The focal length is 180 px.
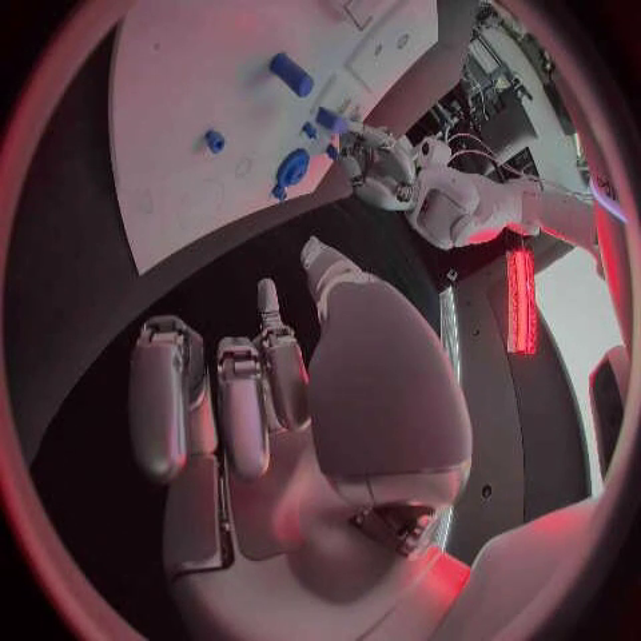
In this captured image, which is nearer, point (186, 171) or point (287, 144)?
point (186, 171)

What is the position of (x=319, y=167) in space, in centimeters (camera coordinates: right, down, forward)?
(0.9, -26.2, 33.2)

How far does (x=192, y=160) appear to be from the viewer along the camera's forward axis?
11.7 centimetres

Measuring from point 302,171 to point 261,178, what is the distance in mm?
73

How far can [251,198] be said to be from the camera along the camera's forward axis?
248 millimetres

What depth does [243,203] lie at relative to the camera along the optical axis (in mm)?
243

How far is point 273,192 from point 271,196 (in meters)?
0.015

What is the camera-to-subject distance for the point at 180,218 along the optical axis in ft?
0.518

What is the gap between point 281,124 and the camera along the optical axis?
0.537 feet

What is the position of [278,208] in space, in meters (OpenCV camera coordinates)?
(-0.085, -0.203, 0.374)

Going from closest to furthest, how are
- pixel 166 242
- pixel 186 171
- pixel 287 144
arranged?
pixel 186 171 → pixel 166 242 → pixel 287 144

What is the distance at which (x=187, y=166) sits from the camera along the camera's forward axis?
117 mm

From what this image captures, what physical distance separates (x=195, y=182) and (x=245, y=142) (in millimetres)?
63

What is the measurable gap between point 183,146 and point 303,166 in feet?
0.647

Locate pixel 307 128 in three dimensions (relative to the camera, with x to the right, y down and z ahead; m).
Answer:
(-0.011, -0.210, 0.193)

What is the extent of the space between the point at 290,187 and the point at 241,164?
0.529 ft

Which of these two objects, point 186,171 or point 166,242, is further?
point 166,242

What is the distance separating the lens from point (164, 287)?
0.231m

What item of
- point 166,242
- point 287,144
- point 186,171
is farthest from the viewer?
point 287,144

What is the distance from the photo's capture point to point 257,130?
14.7cm

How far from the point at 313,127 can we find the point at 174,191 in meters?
0.187

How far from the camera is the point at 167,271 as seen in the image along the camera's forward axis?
217 mm
